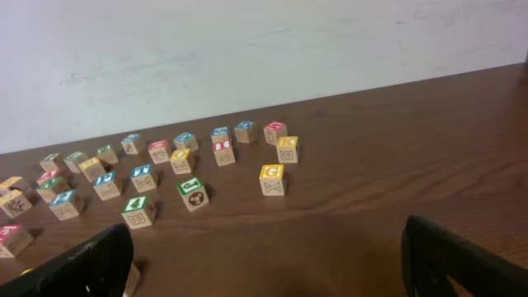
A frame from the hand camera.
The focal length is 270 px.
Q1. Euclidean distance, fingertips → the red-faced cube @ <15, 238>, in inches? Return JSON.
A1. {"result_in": 16.5}

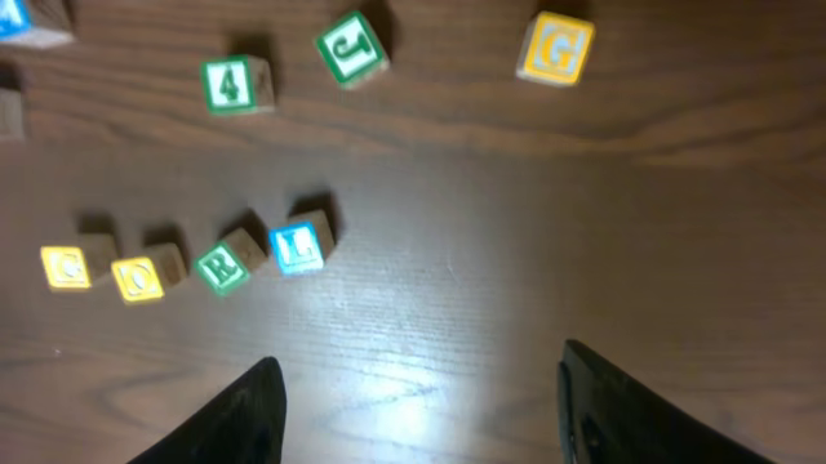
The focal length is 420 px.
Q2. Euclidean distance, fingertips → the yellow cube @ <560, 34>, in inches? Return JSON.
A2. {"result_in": 8.0}

